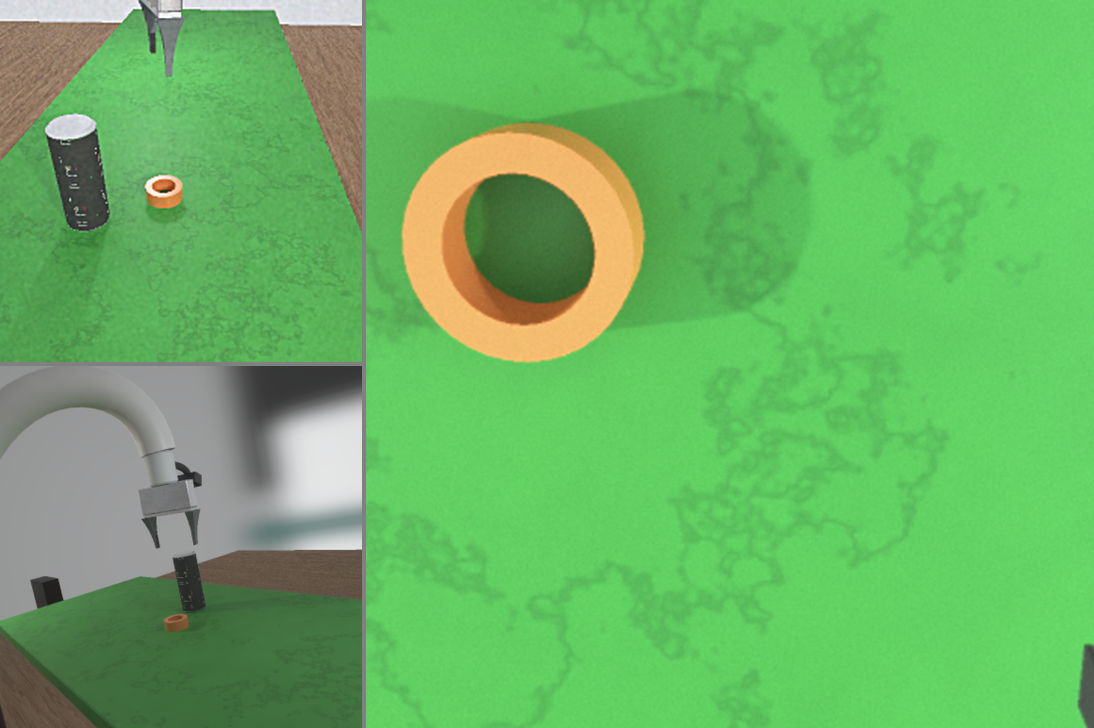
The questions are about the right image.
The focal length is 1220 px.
Camera view: the roll of tape left or right of the gripper?
left

How far is the roll of tape beyond where the jaws currently end, along the gripper axis? Use centimeters.
15.5 cm

